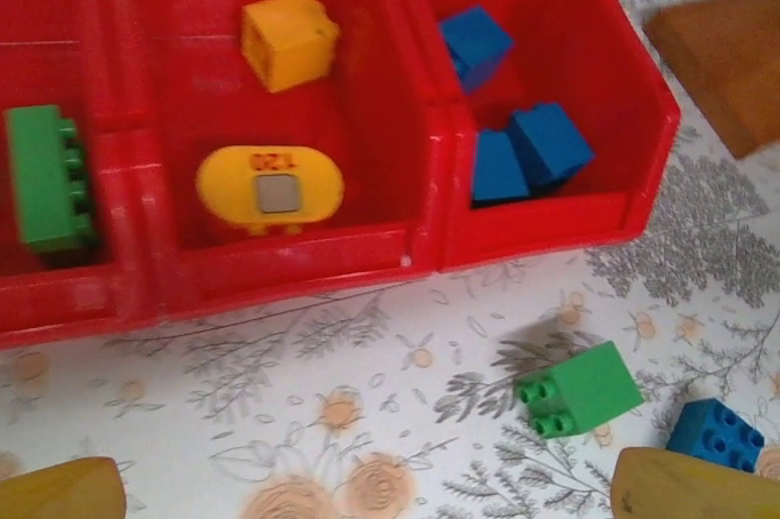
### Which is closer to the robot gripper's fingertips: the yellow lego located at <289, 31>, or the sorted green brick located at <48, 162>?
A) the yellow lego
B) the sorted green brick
B

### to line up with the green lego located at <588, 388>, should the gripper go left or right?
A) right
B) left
A

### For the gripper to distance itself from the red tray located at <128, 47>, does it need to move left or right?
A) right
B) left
A

